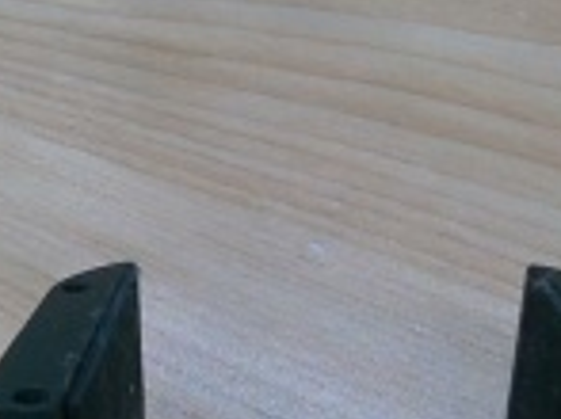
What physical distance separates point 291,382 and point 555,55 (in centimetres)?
9.2

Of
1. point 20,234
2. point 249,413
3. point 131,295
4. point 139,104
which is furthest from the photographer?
point 139,104

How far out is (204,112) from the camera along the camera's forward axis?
162 mm

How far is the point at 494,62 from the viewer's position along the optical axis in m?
0.171

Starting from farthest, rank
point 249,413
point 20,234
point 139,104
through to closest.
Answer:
point 139,104 > point 20,234 > point 249,413

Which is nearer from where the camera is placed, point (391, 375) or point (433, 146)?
point (391, 375)

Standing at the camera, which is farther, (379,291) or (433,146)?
(433,146)

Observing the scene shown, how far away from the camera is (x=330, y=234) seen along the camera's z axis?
141mm

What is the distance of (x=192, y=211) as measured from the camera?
0.146 metres

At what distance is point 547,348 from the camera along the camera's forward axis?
0.090 m

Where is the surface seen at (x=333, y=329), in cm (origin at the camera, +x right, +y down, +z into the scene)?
(0.8, 1.9, 12.9)

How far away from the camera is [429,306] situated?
13.1cm

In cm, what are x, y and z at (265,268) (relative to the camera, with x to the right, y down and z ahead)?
(-0.3, 1.0, 13.7)

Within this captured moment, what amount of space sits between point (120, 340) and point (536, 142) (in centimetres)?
9.7

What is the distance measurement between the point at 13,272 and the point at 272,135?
53 millimetres

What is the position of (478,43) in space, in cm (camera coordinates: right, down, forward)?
(4.0, -3.3, 17.4)

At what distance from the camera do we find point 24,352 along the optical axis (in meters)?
0.076

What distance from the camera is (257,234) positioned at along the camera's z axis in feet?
0.465

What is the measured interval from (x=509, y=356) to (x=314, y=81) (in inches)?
2.74

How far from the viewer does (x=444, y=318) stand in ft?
0.425

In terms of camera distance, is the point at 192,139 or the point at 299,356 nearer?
the point at 299,356

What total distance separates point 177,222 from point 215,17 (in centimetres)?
5.8

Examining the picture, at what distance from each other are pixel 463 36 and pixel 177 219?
7.4 cm
